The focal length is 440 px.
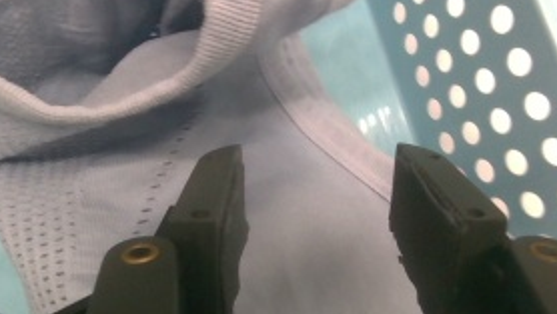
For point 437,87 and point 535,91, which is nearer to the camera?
point 535,91

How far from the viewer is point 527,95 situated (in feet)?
0.444

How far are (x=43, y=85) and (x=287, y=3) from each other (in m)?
0.097

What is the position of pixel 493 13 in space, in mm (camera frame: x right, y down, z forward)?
(70, -47, 140)

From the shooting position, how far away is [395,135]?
19.7 centimetres

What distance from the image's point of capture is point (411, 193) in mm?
91

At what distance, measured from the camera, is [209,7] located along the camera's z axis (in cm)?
9.9

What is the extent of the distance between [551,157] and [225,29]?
4.14 inches

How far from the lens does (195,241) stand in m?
0.072

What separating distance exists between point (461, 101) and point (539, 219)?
0.049 m

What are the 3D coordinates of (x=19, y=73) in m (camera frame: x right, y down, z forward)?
(-0.085, -0.028, 0.141)

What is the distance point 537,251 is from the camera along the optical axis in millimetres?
68

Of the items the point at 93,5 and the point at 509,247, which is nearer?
the point at 509,247

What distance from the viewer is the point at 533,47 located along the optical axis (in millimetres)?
129

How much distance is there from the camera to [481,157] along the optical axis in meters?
0.160

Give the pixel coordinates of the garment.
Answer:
(101,85)

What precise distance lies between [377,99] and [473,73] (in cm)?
5.1

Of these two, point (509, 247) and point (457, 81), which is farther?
point (457, 81)

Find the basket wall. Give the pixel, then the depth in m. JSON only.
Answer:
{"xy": [493, 65], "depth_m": 0.145}
